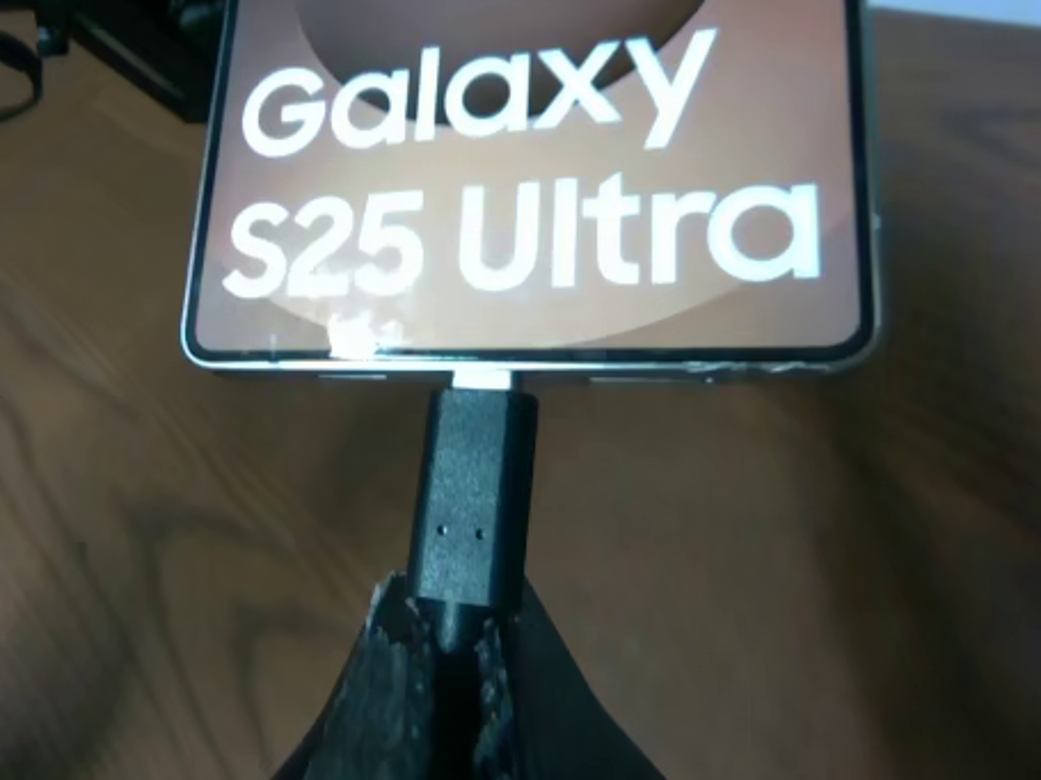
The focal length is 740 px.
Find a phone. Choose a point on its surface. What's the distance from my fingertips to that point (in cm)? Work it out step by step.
Where the fingertips would meet: at (432, 636), depth ~ 9.5 cm
Phone: at (536, 174), depth ~ 8.4 cm
Forward = object depth - fingertip depth = 8.4 - 9.5 = -1.1 cm
Right of the fingertips ~ 1.2 cm
Down from the fingertips ~ -5.6 cm
Straight-line distance = sqrt(forward**2 + right**2 + down**2) = sqrt((-1.1)**2 + 1.2**2 + (-5.6)**2) = 5.8 cm
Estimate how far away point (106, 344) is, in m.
0.493
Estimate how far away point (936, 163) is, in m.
0.411
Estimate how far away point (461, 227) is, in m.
0.086
